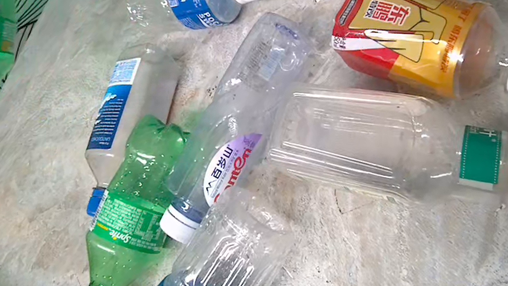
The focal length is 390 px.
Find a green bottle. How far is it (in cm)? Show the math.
Location: (128, 236)
Edges: (99, 210), (165, 239)
Size in pixels = √((165 - 99)² + (239 - 210)²) = 72 px
Physical size ≈ 5.8 cm
Depth = focal length × physical size / size in pixels = 390 × 5.8 / 72 = 31.4 cm
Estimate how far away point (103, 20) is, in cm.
56.1
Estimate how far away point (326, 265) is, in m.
0.273
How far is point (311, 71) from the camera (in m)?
0.341
